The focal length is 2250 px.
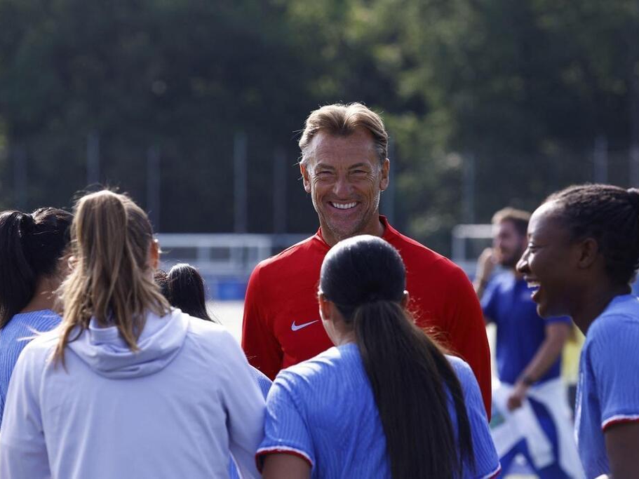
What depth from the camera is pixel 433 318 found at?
7.35 meters

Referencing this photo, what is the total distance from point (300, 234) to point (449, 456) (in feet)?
179

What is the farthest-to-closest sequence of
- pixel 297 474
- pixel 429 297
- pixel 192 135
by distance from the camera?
pixel 192 135 → pixel 429 297 → pixel 297 474

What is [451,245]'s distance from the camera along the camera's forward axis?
206ft

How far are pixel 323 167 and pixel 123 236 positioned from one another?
1.93 m

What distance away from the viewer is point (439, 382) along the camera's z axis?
568 centimetres

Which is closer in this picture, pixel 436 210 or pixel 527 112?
pixel 436 210

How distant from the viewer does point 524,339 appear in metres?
14.9

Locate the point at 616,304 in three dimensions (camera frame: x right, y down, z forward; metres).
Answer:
(0.77, 0.17, 5.84)

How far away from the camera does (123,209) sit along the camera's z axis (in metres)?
5.85

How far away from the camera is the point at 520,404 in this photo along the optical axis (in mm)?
14584

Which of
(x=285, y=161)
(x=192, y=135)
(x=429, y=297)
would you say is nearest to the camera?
(x=429, y=297)

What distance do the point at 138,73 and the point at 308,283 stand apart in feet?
239

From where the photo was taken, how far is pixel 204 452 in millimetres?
5809

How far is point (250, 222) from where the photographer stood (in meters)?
61.9

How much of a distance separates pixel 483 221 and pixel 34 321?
52.7 meters

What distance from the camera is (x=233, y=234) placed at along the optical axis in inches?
2412

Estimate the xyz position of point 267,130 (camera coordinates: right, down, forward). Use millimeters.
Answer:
(-1840, -3855, 79815)

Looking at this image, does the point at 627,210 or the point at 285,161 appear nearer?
the point at 627,210

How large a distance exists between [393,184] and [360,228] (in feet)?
158

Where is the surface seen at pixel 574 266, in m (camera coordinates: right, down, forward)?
(0.69, 0.07, 6.09)

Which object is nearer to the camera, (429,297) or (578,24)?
(429,297)

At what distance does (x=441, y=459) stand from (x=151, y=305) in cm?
86
